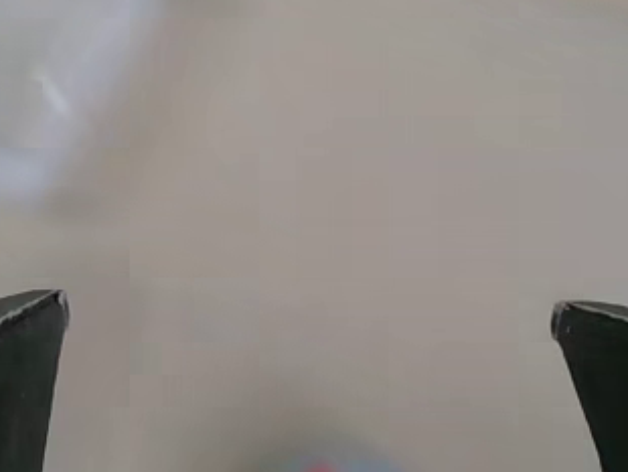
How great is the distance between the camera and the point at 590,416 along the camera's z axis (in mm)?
98

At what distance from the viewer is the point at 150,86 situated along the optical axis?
0.254 m

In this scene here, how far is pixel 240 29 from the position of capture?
0.925 ft

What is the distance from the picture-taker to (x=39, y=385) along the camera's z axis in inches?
3.56

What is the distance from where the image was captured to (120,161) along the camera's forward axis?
0.766 ft

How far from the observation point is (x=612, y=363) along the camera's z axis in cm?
9.3

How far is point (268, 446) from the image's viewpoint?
19.1 cm

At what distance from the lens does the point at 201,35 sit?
275 mm
